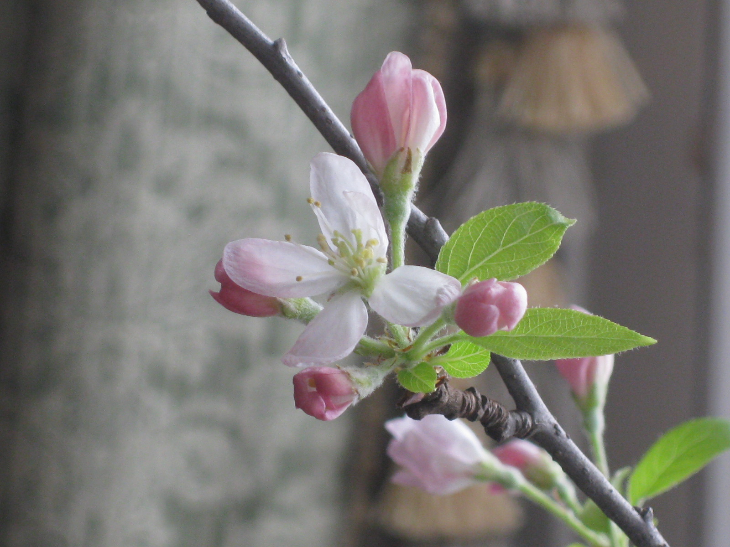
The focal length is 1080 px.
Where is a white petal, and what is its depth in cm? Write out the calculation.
Pixel: (280, 268)
Edges: (223, 258), (347, 280)
Span in pixels = sqrt((347 - 223)**2 + (280 - 258)**2) = 126 px
True span ~ 2.0 cm
Distance = focal length * true span / span in pixels = 1080 * 2.0 / 126 = 17.1 cm
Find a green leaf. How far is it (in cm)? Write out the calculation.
Pixel: (562, 335)
Edges: (471, 338), (653, 338)
Span in pixels = 653 - 471 = 182 px
True span ~ 2.7 cm
Distance = focal length * true span / span in pixels = 1080 * 2.7 / 182 = 16.0 cm
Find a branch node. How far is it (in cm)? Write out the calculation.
Pixel: (469, 410)
Edges: (404, 396), (532, 425)
Span in pixels = sqrt((532 - 404)**2 + (425 - 396)**2) = 131 px
True span ~ 2.1 cm
Distance = focal length * true span / span in pixels = 1080 * 2.1 / 131 = 17.3 cm
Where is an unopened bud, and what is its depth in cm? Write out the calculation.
Pixel: (398, 112)
Edges: (375, 171), (416, 70)
Span in pixels = sqrt((416 - 375)**2 + (171 - 70)**2) = 109 px
True span ~ 1.8 cm
Distance = focal length * true span / span in pixels = 1080 * 1.8 / 109 = 17.8 cm
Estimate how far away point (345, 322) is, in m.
0.168
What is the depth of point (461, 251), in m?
0.173
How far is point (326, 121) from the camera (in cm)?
18.1
